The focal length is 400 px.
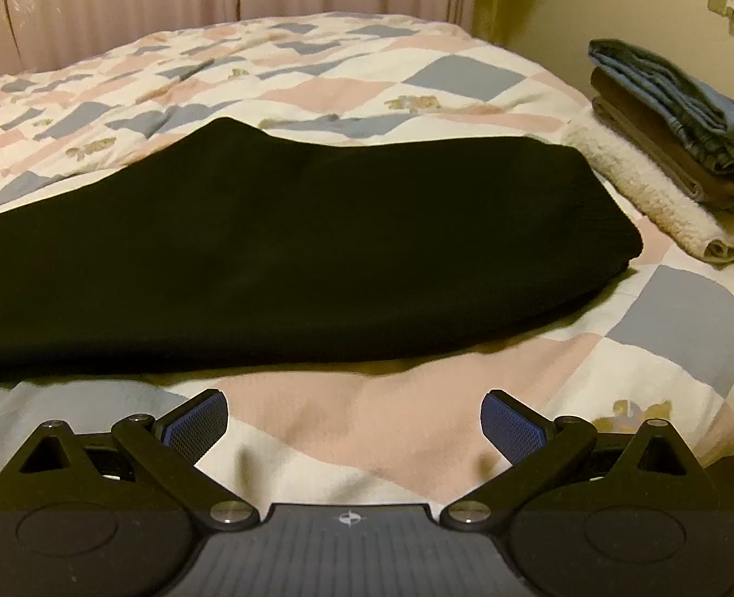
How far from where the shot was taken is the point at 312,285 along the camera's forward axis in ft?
0.771

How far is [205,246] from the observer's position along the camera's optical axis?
0.256 metres

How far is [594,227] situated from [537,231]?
0.166 feet

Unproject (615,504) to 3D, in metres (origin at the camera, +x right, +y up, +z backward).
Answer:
(0.043, -0.034, -0.052)

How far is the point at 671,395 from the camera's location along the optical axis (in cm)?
19.9

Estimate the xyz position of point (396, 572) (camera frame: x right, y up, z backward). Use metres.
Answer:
(0.004, -0.036, -0.045)

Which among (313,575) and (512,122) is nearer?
(313,575)

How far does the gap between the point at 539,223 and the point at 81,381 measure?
0.332 m

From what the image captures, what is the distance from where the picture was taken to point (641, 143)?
37.9 cm

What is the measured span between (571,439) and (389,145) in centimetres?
31.2

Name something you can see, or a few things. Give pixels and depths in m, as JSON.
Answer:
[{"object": "fluffy cream towel", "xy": [646, 190], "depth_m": 0.370}]

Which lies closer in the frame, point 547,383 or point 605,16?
point 547,383

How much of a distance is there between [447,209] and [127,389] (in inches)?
9.83

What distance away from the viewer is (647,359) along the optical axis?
0.693 feet

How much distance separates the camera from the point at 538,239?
0.918ft

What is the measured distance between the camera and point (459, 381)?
0.212 metres

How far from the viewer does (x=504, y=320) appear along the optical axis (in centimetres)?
23.6

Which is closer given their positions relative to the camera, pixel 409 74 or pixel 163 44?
pixel 409 74
